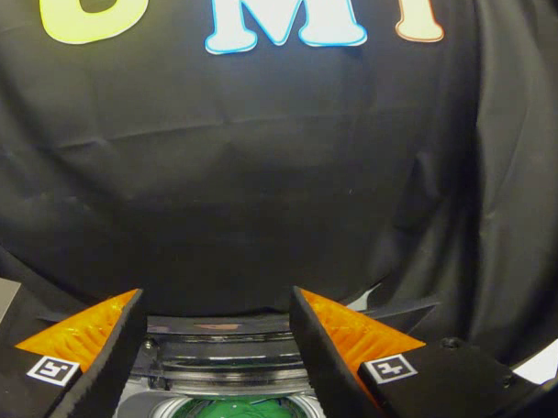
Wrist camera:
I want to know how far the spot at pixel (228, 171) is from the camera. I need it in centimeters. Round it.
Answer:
72 centimeters.
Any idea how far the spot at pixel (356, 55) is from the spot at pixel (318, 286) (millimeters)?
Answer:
882 millimeters.
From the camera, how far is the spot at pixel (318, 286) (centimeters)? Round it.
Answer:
109 centimeters.
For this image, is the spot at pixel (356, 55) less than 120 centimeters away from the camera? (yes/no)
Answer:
Yes.
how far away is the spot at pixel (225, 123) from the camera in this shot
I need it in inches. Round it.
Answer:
26 inches.
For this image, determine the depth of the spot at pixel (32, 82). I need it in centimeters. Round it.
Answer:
48 centimeters.
